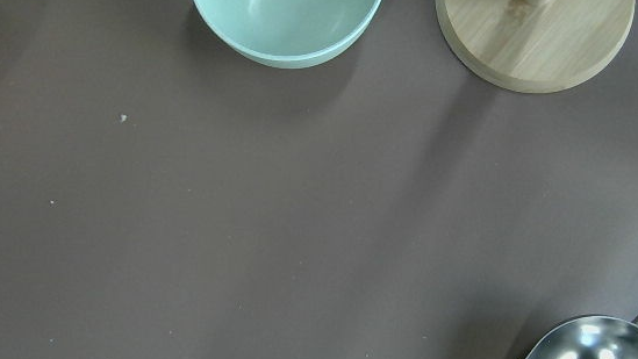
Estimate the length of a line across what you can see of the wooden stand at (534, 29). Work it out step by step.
Actual size: about 14.0 cm
Endpoints: (442, 29), (629, 29)
Apparent size = 629 - 442 = 187 px
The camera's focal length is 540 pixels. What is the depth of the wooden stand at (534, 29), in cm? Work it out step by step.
Depth = focal length * actual size / apparent size = 540 * 14.0 / 187 = 40.4 cm
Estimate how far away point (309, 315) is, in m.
0.39
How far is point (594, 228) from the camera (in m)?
0.40
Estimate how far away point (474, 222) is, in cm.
39.9
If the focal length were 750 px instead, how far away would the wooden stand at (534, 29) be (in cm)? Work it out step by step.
Depth = focal length * actual size / apparent size = 750 * 14.0 / 187 = 56.1 cm
